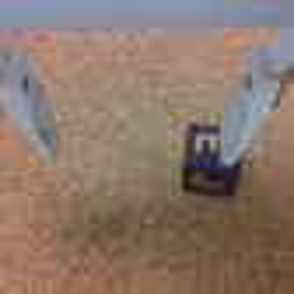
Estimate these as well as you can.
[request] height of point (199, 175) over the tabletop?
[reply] It's 23 mm up.
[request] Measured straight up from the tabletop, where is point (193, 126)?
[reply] Its height is 34 mm.
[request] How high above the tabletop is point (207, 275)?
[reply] It's 0 mm up.
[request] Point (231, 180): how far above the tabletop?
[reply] It's 22 mm up.
